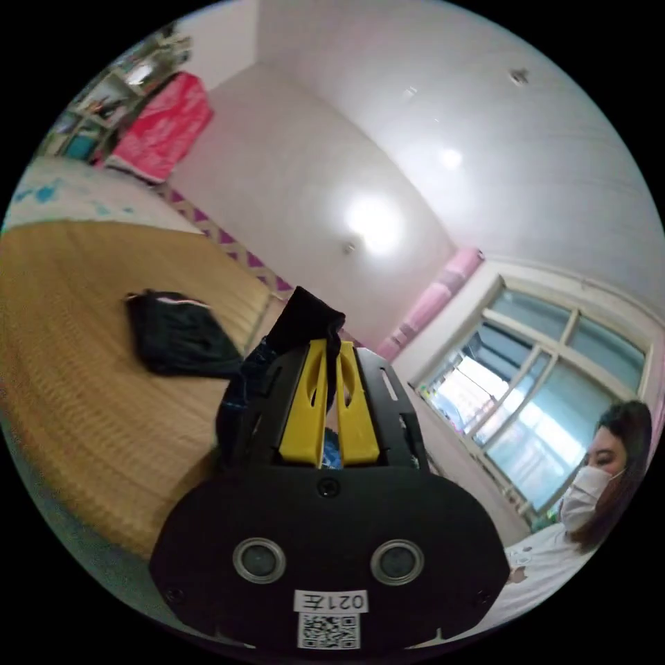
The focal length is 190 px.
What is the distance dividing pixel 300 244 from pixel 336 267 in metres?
0.537

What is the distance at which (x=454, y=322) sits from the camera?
2224 millimetres

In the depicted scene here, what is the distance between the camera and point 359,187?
6.396ft

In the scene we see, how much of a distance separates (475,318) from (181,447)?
2892mm

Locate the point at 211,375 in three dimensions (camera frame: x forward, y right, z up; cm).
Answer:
(56.6, -41.3, -11.9)

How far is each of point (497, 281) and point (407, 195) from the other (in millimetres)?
1655

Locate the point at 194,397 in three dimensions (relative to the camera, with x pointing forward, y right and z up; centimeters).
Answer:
(46.0, -40.4, -16.8)

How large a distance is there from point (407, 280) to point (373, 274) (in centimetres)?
52.3

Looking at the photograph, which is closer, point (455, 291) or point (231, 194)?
point (231, 194)

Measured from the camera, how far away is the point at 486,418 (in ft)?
5.020

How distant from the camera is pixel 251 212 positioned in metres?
1.877

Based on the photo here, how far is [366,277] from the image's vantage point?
2487 mm

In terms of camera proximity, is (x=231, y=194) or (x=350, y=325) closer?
(x=231, y=194)

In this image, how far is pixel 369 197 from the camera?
6.630 ft

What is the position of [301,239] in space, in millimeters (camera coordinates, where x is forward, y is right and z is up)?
(2148, -412, 1198)

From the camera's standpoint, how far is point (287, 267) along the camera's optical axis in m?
2.271

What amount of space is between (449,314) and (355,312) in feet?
4.245

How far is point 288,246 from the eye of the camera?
7.082ft

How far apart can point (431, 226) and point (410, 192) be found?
561 millimetres

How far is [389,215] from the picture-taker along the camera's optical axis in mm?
2161
